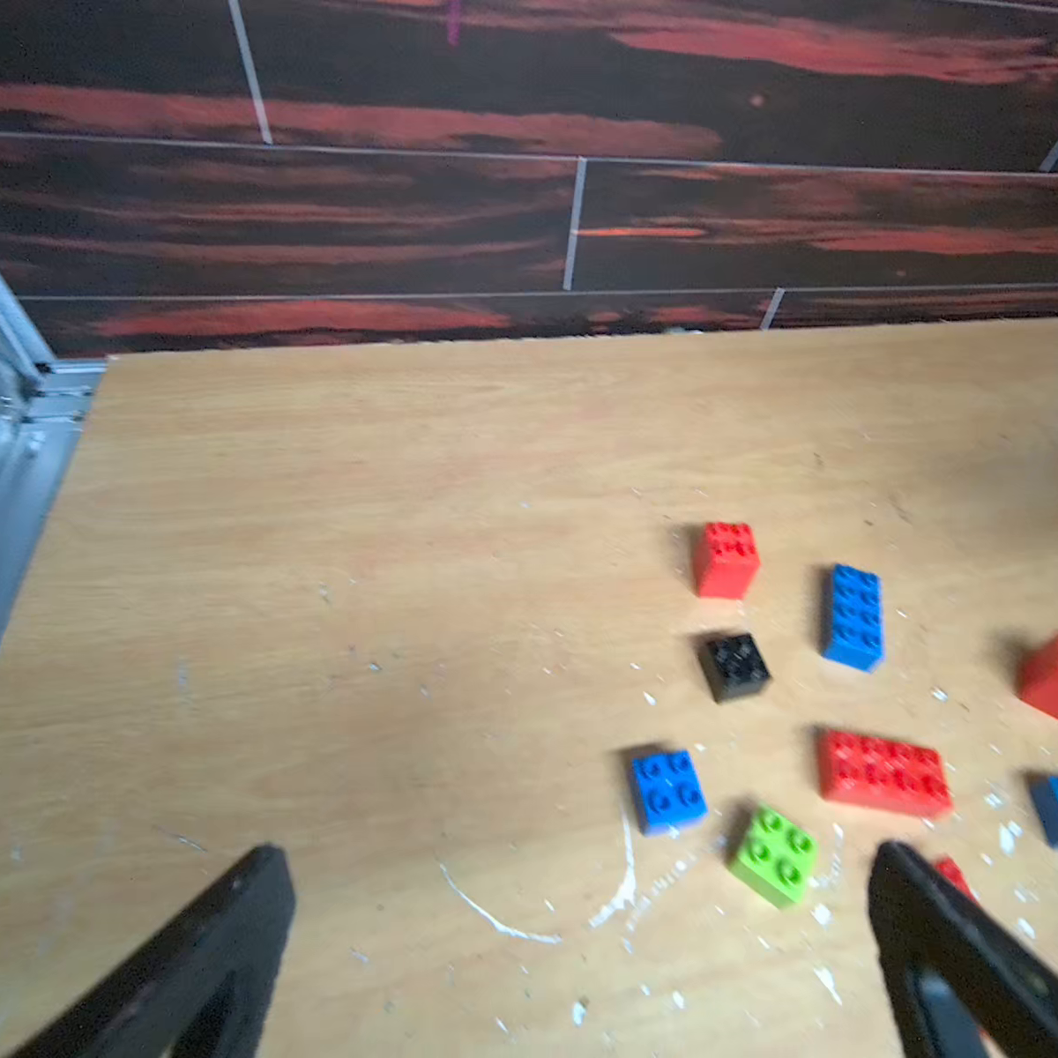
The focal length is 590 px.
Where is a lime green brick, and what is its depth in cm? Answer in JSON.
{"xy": [771, 865], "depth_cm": 29.1}
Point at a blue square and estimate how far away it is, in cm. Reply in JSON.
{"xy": [666, 780], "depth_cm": 31.0}
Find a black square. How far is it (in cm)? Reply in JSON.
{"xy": [736, 670], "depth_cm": 35.1}
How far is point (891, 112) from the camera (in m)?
0.49
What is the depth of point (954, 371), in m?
0.62
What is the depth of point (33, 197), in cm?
41.0
